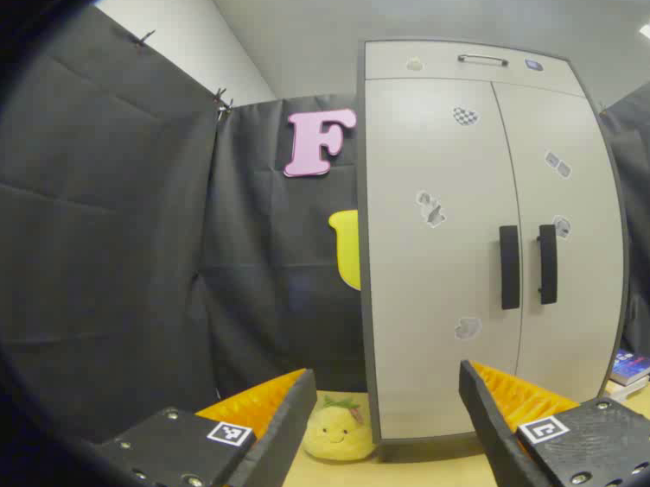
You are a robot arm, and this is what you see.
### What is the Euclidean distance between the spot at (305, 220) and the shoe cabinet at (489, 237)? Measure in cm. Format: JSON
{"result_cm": 71.4}

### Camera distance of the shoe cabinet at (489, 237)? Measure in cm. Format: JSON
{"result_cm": 41.4}

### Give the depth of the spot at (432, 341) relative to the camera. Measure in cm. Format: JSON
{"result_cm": 43.1}

